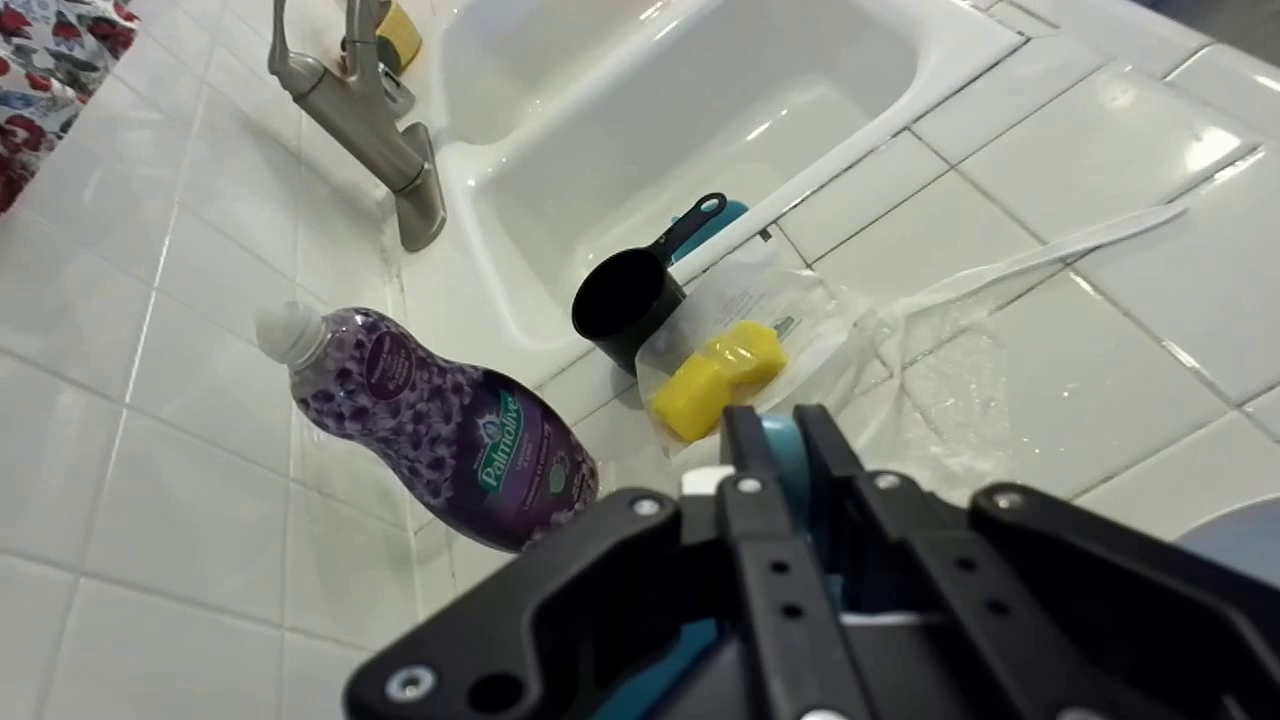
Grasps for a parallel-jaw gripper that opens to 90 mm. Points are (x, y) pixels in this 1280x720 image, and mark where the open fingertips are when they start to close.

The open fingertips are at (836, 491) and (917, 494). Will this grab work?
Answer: No

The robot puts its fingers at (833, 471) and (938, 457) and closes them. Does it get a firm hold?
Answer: No

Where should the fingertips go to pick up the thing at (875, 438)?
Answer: [[847, 436], [914, 430]]

